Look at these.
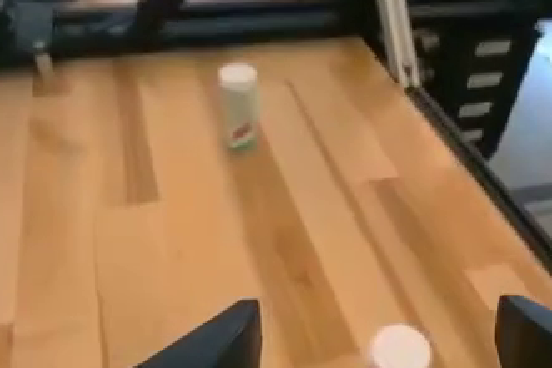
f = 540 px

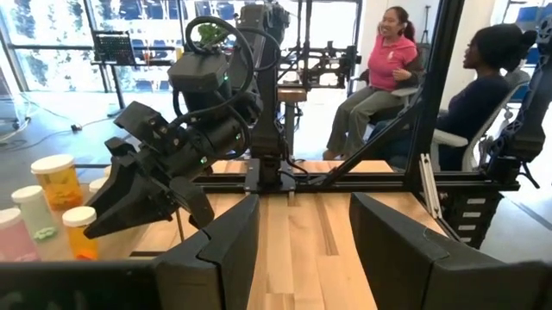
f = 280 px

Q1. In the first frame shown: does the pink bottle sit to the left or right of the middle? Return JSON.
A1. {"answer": "right"}

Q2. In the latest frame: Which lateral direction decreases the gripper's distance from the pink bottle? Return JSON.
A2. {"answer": "left"}

